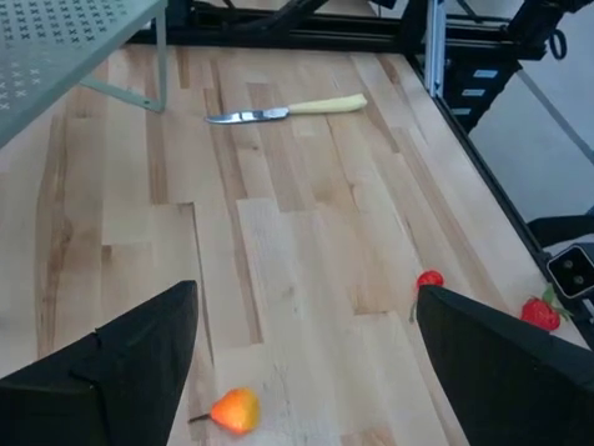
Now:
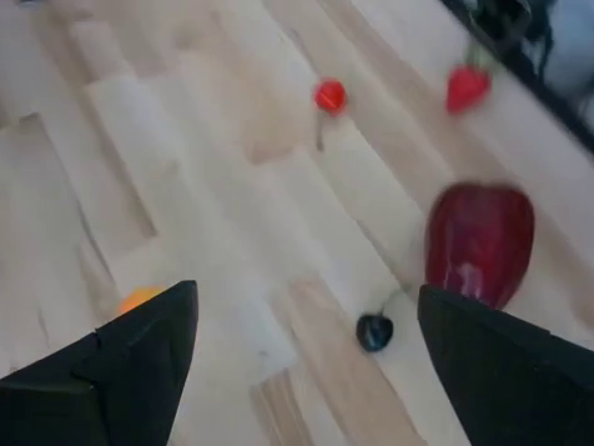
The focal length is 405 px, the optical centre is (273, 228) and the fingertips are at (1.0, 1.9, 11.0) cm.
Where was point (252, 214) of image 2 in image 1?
[345, 355]
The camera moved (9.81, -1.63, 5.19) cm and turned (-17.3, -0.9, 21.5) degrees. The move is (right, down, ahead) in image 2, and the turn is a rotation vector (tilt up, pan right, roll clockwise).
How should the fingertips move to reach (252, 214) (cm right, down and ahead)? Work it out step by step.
In image 1: (345, 355)
Lens distortion: small
With the camera's turn undone = (345, 355) rotated by (17.3, 0.9, -21.5) degrees = (367, 197)
Parallax in x = 367 − 252 = 115 px
Pixels from centre = 367 − 273 = 94 px
Depth = (focal length × move right − pixels from centre × move ahead) / parallax = (405 × 9.81 − 94 × 5.19) / 115 = (3973.05 − 487.86) / 115 = 3485.19 / 115 = 30.3 cm
Right of the camera = (x − centre x) × depth / focal length = (252 − 273) × 30.3 / 405 = -1.6 cm
Down from the camera = (y − centre y) × depth / focal length = (214 − 228) × 30.3 / 405 = -1.0 cm
From the fingertips = (right, down, depth) − fingertips = (-1.6, -1.0, 30.3) − (1.0, 1.9, 11.0) = (-2.6, -2.9, 19.3) cm
Between the fingers? no
